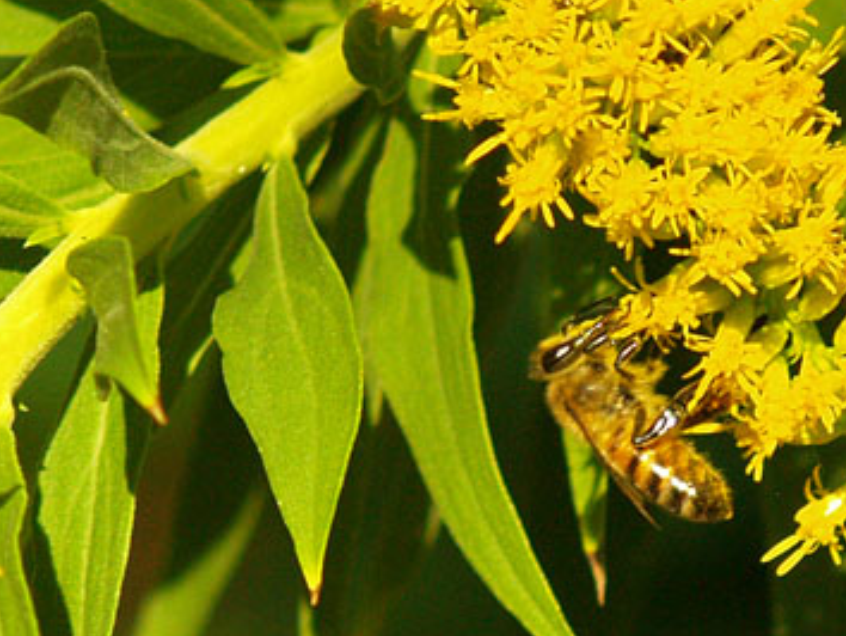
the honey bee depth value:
15.8 cm
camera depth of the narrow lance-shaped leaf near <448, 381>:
15.7 cm
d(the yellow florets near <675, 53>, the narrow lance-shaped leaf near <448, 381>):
2.5 cm
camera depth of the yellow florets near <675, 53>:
14.2 cm
